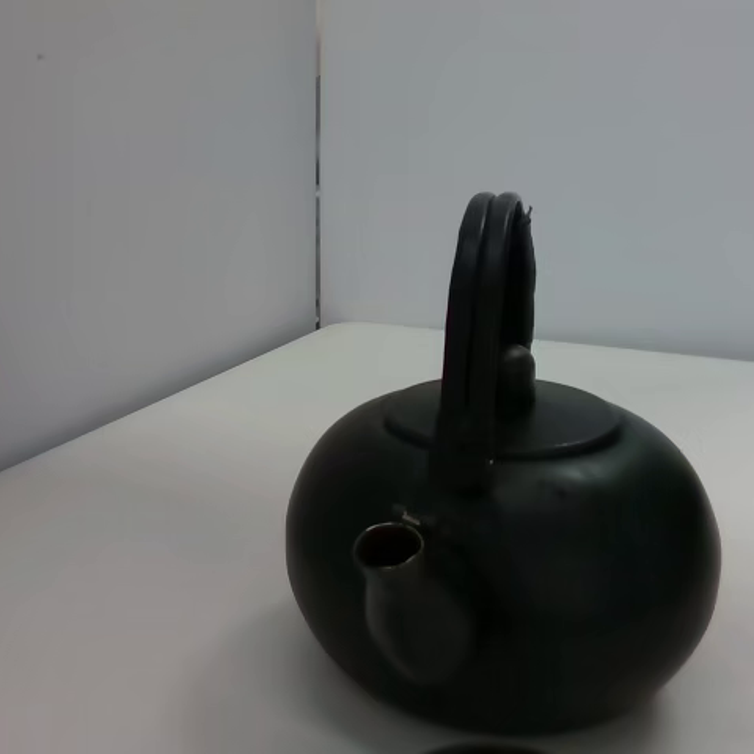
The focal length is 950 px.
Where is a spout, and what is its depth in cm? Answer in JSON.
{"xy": [420, 624], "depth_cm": 22.6}
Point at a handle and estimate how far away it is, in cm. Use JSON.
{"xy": [489, 376], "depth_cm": 25.2}
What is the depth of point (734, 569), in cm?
37.8
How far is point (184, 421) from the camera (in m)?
0.574
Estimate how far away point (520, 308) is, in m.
0.298
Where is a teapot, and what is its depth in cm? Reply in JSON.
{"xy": [503, 545], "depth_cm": 24.6}
